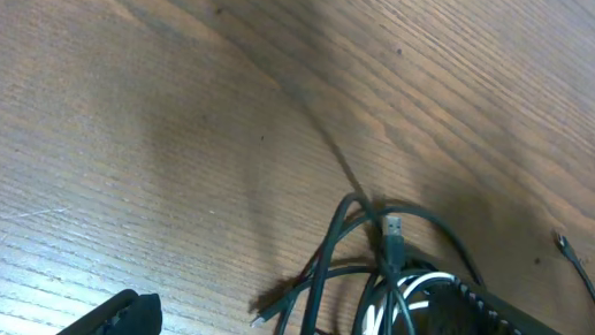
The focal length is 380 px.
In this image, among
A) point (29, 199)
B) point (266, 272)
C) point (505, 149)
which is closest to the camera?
point (29, 199)

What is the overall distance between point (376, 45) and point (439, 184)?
0.363 feet

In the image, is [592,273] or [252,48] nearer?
[252,48]

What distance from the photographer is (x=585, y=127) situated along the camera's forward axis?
1.131ft

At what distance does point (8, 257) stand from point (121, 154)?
69 mm

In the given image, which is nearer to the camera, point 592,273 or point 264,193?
point 264,193

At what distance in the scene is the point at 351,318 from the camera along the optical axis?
0.803 feet

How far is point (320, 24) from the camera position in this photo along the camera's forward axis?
0.242 metres

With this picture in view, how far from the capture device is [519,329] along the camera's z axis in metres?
0.065

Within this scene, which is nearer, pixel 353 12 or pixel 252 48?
pixel 252 48

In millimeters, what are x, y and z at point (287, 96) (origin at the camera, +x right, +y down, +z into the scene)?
(-6, -44, 232)

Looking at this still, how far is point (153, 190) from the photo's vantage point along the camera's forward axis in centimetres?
20.0

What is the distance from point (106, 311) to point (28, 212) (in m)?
0.139

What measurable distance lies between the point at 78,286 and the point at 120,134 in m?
0.079

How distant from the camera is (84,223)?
0.613 ft

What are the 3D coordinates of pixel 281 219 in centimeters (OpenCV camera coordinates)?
(-1.0, 3.2, 22.8)

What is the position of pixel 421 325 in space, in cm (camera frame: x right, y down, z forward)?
(8.7, 11.0, 25.9)

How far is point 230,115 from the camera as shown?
0.218 m

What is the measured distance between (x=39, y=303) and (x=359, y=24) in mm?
246

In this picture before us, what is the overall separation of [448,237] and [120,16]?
25.9 centimetres

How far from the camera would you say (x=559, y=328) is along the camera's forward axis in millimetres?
324

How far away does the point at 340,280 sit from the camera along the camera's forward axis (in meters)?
0.242

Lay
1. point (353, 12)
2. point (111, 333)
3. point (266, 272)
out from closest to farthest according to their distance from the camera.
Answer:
point (111, 333) → point (266, 272) → point (353, 12)
